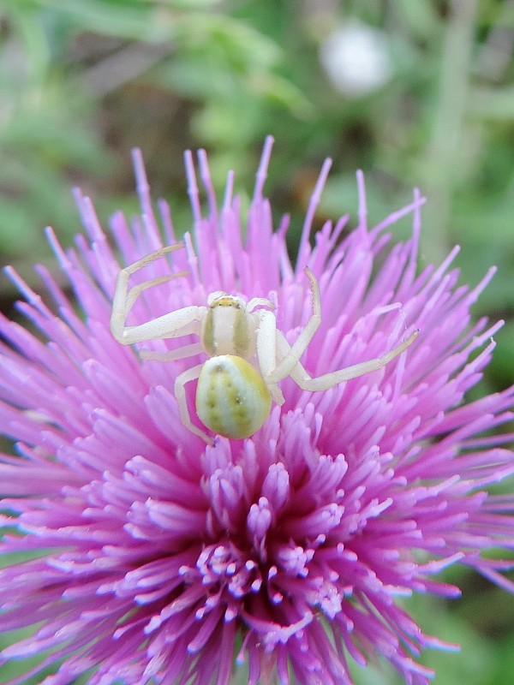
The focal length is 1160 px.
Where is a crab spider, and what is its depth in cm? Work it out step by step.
Position in the image: (231, 351)
Edge pixels: (113, 312), (385, 364)
Apparent span = sqrt((385 - 113)^2 + (364 - 312)^2) = 277 px
True span ≈ 1.3 cm
Depth = focal length * true span / apparent span = 1160 * 1.3 / 277 = 5.4 cm
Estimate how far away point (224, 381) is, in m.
0.05
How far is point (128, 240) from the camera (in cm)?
5.9
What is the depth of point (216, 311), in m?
0.06
